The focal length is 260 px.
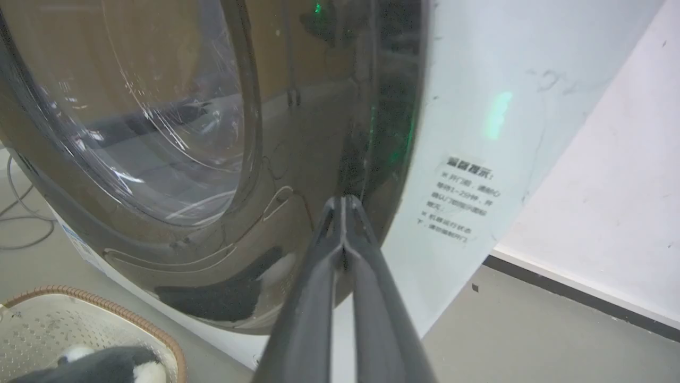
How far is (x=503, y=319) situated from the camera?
2.103 feet

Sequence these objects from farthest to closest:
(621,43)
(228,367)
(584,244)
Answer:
(584,244), (228,367), (621,43)

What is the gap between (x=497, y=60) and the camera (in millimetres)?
96

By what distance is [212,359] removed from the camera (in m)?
0.445

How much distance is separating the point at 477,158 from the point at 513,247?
0.718 m

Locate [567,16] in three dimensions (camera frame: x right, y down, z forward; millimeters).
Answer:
(76, -58, 82)

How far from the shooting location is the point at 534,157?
10.7cm

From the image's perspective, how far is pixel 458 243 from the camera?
0.140 meters

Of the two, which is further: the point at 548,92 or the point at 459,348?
the point at 459,348

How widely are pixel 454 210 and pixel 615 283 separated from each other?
0.868 meters

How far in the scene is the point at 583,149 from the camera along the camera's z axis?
1.721ft

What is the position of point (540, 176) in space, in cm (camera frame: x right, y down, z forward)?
(8.7, -0.6, 11.0)

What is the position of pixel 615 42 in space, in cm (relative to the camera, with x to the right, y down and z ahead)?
(9.3, -5.0, 8.1)

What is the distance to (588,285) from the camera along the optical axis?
66.9 centimetres

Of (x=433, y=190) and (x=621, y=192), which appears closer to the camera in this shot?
(x=433, y=190)

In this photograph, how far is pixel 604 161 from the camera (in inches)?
20.53

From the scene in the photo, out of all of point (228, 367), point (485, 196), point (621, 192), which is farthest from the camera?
point (621, 192)

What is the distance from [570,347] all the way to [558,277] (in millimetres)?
168

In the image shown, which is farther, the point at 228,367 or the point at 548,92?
the point at 228,367

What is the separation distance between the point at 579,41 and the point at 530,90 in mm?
20

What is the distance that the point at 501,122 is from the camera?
0.105 metres

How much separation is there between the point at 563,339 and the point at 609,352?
0.125m

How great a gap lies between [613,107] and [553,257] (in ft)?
1.267
